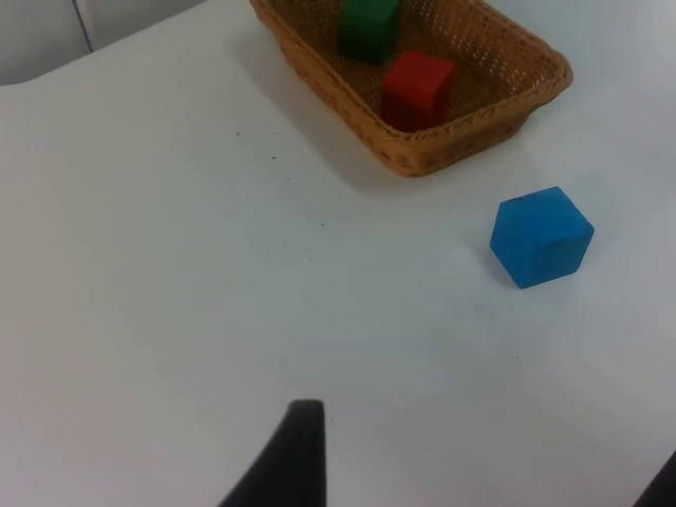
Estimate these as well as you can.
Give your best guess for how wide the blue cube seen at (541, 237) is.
3.0 inches
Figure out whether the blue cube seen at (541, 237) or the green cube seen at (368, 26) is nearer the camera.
The blue cube
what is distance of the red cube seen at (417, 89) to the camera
21.9 inches
